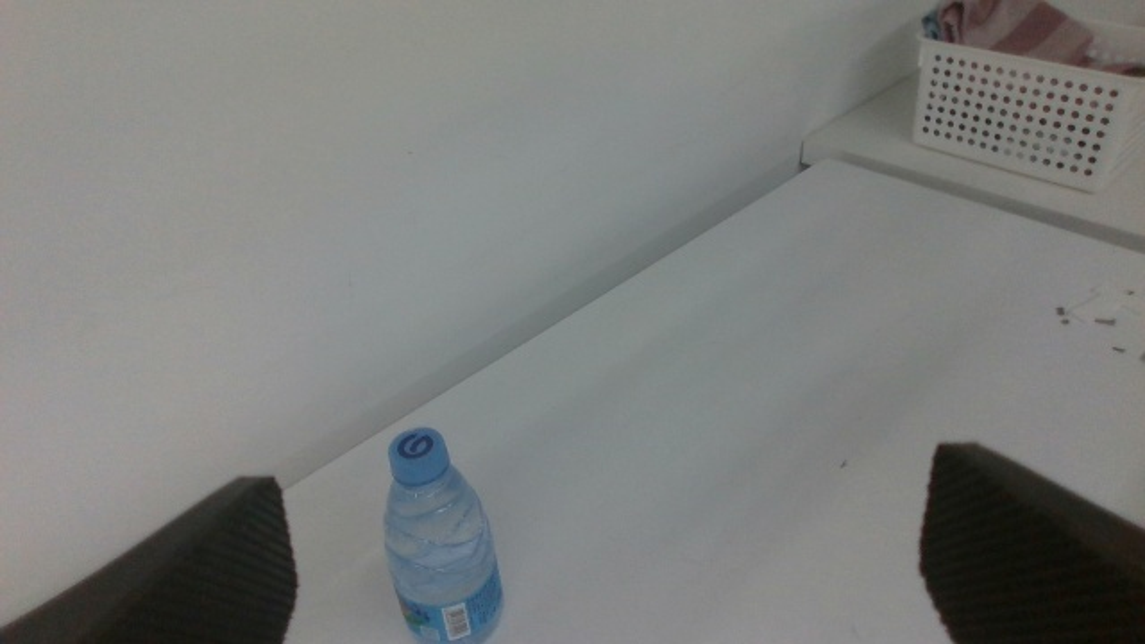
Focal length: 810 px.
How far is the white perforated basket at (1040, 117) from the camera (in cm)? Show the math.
Actual span ≈ 12.2 cm
Opposite edges: (1017, 170), (1038, 61)
Span in pixels = √((1038 - 1017)² + (170 - 61)²) = 111 px
Depth = focal length × actual span / span in pixels = 810 × 12.2 / 111 = 89.0 cm
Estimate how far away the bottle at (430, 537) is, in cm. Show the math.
Actual span ≈ 5.9 cm
Opposite edges: (387, 546), (489, 527)
Span in pixels = √((489 - 387)² + (546 - 527)²) = 104 px
Depth = focal length × actual span / span in pixels = 810 × 5.9 / 104 = 46.0 cm
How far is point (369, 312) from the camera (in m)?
0.675
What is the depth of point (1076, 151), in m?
0.857
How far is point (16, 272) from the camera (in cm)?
48.9
